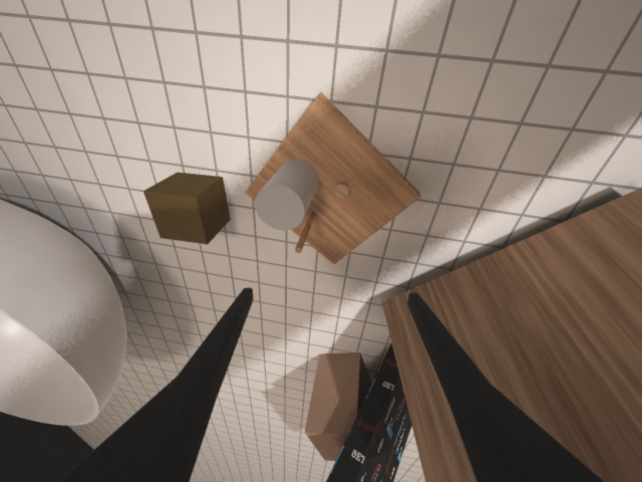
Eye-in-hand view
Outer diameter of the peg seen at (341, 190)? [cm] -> 0.9
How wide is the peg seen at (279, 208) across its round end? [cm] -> 2.7
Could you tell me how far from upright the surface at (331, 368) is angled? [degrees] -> 0
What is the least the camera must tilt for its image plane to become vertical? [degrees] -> 55
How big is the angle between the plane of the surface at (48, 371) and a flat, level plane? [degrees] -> 62
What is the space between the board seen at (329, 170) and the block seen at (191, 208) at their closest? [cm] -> 1.9
